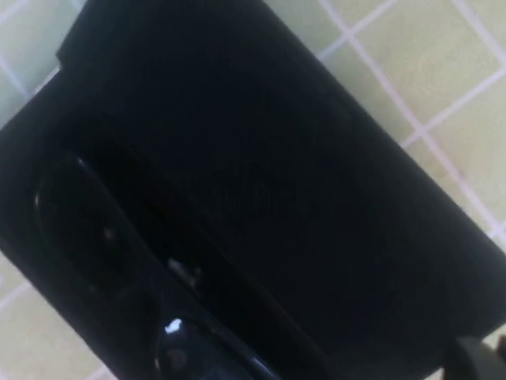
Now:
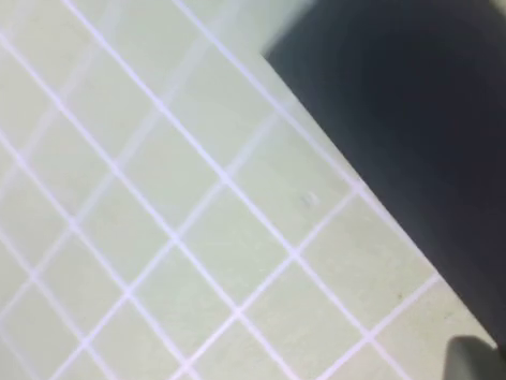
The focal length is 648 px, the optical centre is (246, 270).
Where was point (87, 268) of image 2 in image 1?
out of view
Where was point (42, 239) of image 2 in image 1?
out of view
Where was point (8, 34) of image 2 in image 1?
out of view
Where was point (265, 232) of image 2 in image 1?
out of view
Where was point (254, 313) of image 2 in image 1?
out of view
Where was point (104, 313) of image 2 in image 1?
out of view
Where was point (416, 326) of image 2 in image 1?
out of view
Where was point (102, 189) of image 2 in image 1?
out of view
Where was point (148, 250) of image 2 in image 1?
out of view
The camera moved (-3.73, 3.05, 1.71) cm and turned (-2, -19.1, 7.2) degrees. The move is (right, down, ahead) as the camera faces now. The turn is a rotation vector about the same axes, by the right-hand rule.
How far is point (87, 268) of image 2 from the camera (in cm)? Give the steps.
In image 1: out of view, so can't triangulate
Estimated depth: about 35.8 cm
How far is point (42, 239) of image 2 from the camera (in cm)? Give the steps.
In image 1: out of view, so can't triangulate
Estimated depth: about 37.3 cm
